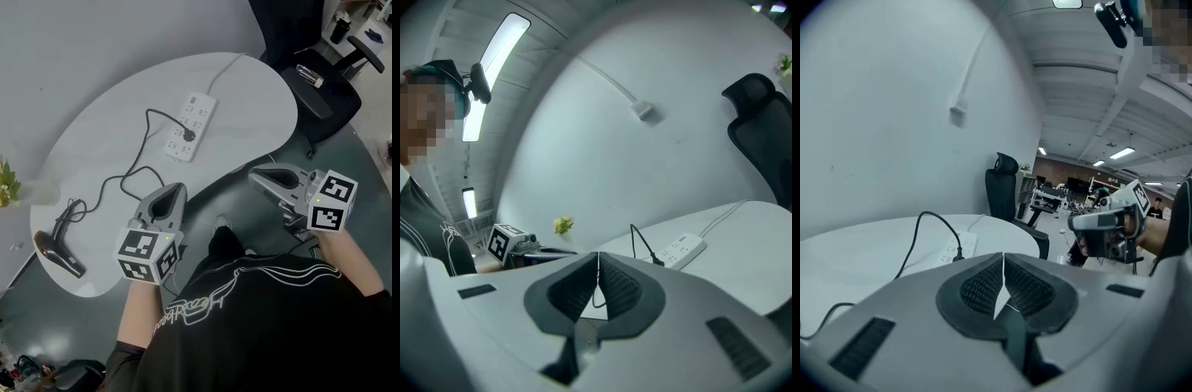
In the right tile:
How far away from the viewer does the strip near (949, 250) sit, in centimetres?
About 31.1 cm
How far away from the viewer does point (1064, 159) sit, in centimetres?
About 389.8 cm
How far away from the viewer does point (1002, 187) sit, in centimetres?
About 96.9 cm
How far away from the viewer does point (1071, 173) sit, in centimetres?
About 389.5 cm
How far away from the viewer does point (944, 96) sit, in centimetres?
About 45.6 cm
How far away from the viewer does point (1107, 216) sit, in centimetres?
About 13.3 cm
